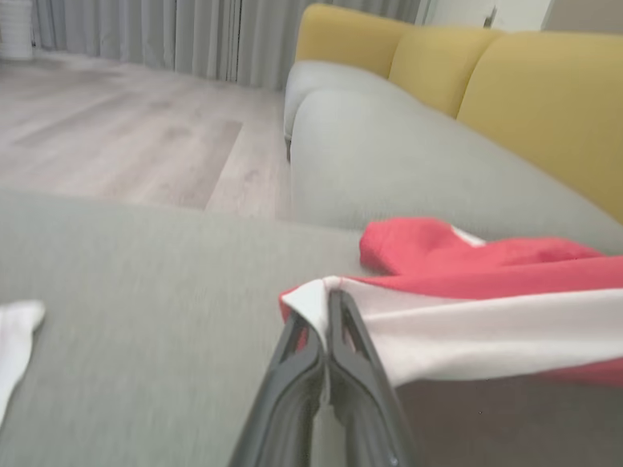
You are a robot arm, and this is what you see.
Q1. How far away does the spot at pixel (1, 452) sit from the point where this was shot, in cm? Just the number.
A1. 13.6

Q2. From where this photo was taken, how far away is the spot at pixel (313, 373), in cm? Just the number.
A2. 7.6

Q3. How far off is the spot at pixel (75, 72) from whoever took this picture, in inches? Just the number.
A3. 104.0

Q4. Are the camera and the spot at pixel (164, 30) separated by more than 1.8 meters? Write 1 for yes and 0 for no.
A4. 1

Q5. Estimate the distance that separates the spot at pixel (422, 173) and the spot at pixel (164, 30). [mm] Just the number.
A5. 3313

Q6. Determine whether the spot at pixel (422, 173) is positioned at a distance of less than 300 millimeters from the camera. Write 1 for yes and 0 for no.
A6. 0

